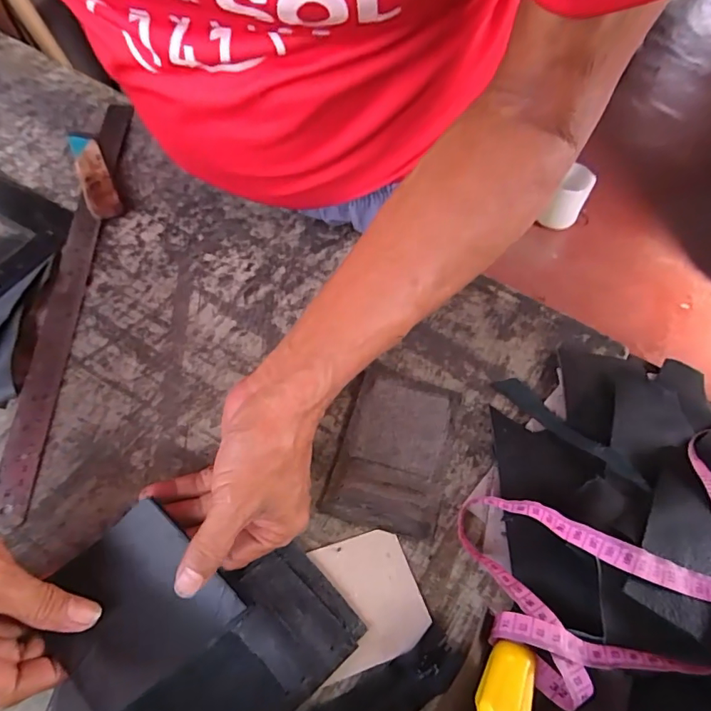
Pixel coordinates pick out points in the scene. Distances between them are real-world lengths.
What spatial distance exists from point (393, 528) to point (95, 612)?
0.186m

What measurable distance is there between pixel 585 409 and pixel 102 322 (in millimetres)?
396

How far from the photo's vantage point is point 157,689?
0.794 feet

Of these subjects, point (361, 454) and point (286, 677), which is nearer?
point (286, 677)

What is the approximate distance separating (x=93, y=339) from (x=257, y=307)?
134 mm

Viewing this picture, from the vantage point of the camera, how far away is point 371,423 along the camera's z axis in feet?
1.201

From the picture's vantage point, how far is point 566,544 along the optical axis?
0.972 feet

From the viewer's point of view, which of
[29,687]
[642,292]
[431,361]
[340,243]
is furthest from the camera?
[642,292]

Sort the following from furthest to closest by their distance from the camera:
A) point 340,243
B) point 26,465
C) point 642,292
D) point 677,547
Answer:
point 642,292 > point 340,243 > point 26,465 > point 677,547

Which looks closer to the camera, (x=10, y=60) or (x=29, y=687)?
(x=29, y=687)

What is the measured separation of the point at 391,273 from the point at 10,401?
0.974ft

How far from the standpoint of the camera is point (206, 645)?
0.259 metres

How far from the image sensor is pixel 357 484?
0.334 meters

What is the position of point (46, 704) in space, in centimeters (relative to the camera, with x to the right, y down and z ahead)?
(-17.3, 19.7, 24.3)

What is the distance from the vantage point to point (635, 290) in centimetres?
186.0

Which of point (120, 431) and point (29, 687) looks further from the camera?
point (120, 431)

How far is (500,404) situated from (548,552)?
0.412 feet

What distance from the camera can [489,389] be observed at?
40.2 centimetres

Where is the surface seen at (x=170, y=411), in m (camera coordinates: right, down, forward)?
(-0.139, 0.046, 0.367)

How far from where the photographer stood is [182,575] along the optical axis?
0.249 metres

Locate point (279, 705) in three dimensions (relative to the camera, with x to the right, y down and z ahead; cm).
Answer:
(-4.2, 19.5, 24.2)

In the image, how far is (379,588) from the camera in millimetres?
292

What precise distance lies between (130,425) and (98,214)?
0.233 meters
